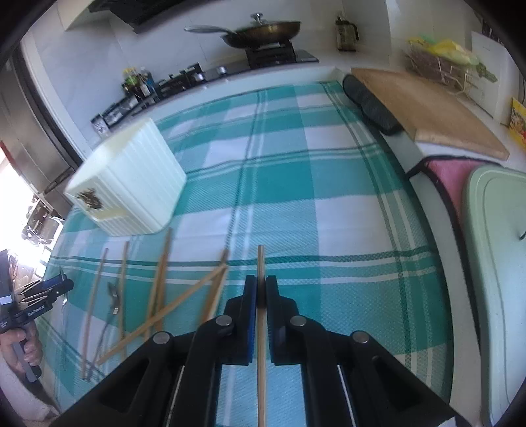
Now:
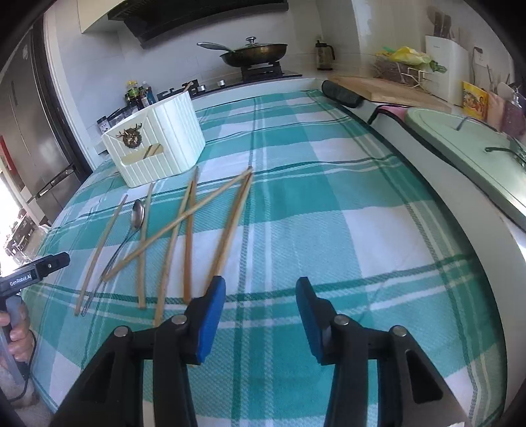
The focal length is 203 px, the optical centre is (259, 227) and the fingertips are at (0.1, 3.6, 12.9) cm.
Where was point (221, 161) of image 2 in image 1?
[197, 223]
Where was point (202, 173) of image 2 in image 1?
[174, 242]
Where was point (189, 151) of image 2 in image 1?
[159, 209]
